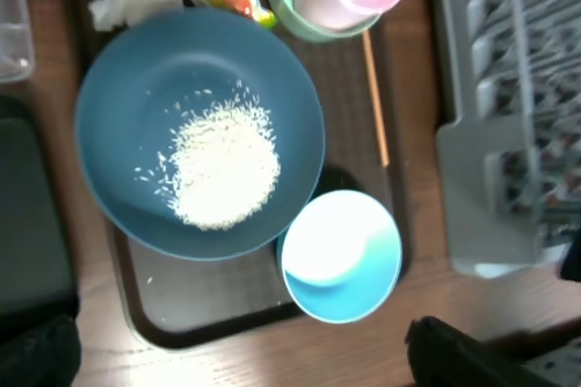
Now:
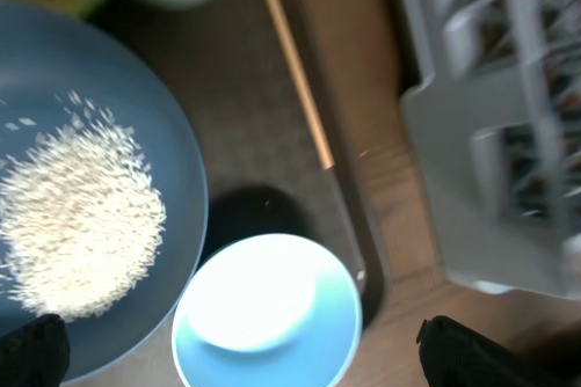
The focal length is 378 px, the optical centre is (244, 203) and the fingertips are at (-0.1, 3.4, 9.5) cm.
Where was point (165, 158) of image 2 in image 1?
[289, 133]
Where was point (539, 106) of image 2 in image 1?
[531, 139]
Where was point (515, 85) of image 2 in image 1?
[518, 125]
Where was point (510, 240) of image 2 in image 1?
[502, 230]
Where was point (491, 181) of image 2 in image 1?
[493, 189]
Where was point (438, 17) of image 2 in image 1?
[472, 81]
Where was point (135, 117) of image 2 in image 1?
[274, 103]
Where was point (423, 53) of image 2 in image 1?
[458, 101]
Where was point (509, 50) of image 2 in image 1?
[514, 106]
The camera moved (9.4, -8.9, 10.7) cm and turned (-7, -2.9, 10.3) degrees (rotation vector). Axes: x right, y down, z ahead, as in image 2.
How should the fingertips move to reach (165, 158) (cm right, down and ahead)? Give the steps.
In image 1: (289, 133)
Lens distortion: small
Without the rotation = (289, 133) rotated by (7, 2.9, -10.3) degrees = (292, 74)
Shift in x = 292 - 165 = 127 px
Pixels from centre = 292 - 244 = 48 px
Depth = (focal length * move right - pixels from centre * move ahead) / shift = (378 * 9.4 - 48 * 10.7) / 127 = (3553.2 - 513.6) / 127 = 3039.6 / 127 = 23.9 cm
Right of the camera = (x - centre x) * depth / focal length = (165 - 244) * 23.9 / 378 = -5.0 cm
Down from the camera = (y - centre y) * depth / focal length = (158 - 203) * 23.9 / 378 = -2.8 cm
Offset = (right, down, depth) - fingertips = (-5.0, -2.8, 23.9) - (-0.1, 3.4, 9.5) = (-4.9, -6.2, 14.4) cm
Would the fingertips close on that exact spot? no
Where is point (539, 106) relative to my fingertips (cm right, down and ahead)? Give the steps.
In image 1: (531, 139)
Lens distortion: small
Without the rotation = (531, 139) rotated by (7, 2.9, -10.3) degrees = (552, 30)
Shift in y = 30 - 106 = -76 px
Pixels from centre = 30 - 203 = -173 px
Depth = (focal length * move down - pixels from centre * move ahead) / shift = (378 * (-8.9) - (-173) * 10.7) / (-76) = (-3364.2 - (-1851.1)) / (-76) = -1513.1 / (-76) = 19.9 cm
Right of the camera ≈ 15.8 cm
Down from the camera ≈ -5.2 cm
Offset = (right, down, depth) - fingertips = (15.8, -5.2, 19.9) - (-0.1, 3.4, 9.5) = (15.9, -8.6, 10.4) cm
Would the fingertips close on that exact spot? no
